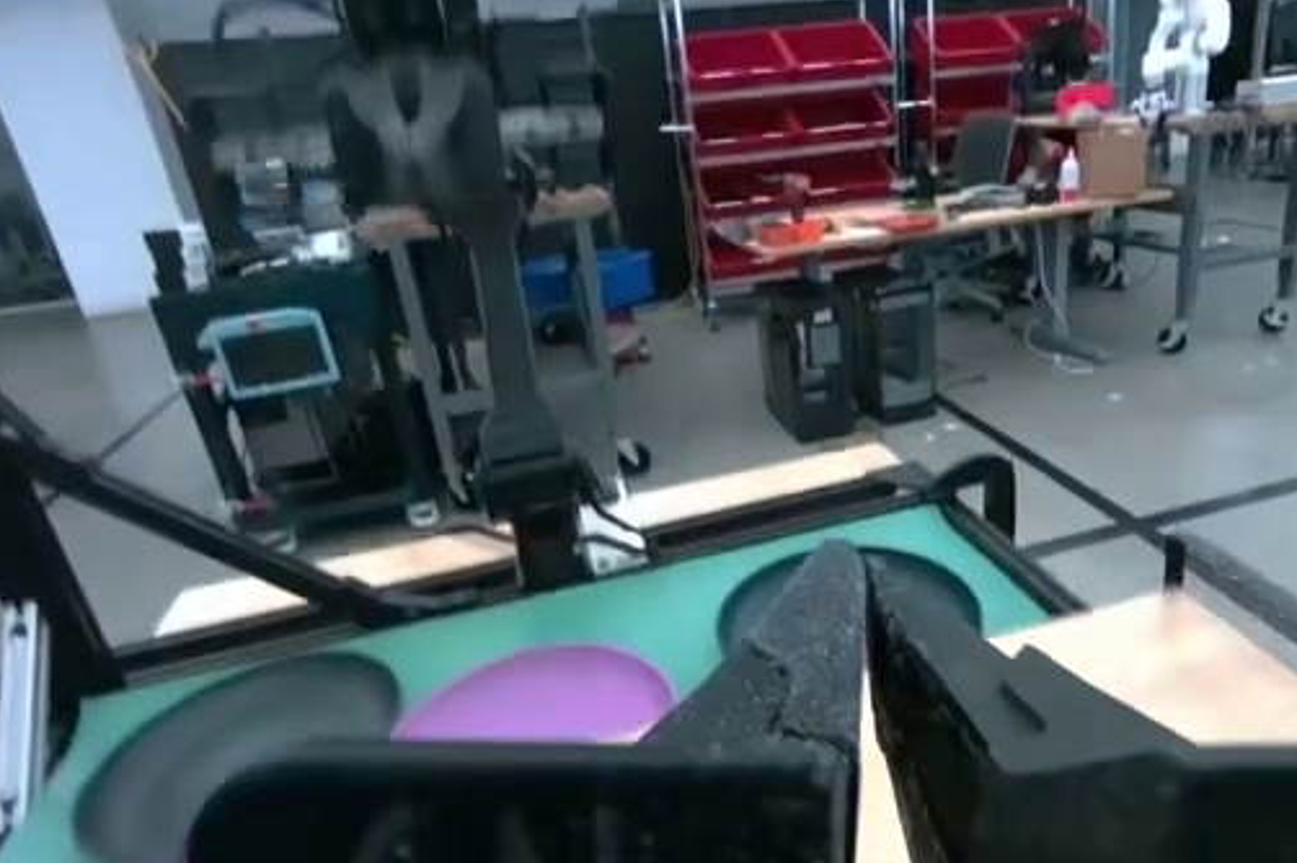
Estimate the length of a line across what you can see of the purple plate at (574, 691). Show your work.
True size: about 16.5 cm
Edges: (440, 693), (673, 693)
Size in the image = 673 - 440 = 233 px
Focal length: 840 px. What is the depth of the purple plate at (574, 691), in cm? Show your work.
Distance from the camera = focal length * true size / size in the image = 840 * 16.5 / 233 = 59.5 cm
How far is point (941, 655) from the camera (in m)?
0.07
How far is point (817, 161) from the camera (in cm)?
388.8
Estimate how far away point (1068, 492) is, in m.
2.37
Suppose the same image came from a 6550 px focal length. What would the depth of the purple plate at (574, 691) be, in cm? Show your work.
Distance from the camera = focal length * true size / size in the image = 6550 * 16.5 / 233 = 463.8 cm
